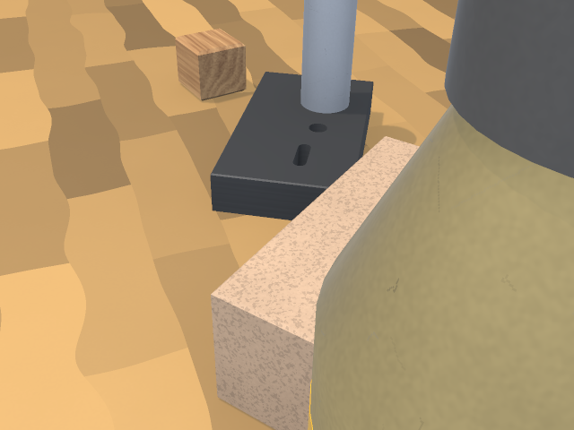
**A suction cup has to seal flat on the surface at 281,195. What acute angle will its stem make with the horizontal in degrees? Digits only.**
0

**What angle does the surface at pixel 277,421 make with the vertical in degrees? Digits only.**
0

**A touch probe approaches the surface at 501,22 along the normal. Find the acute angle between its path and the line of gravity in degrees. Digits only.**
90

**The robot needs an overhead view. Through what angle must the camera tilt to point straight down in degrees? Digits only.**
54

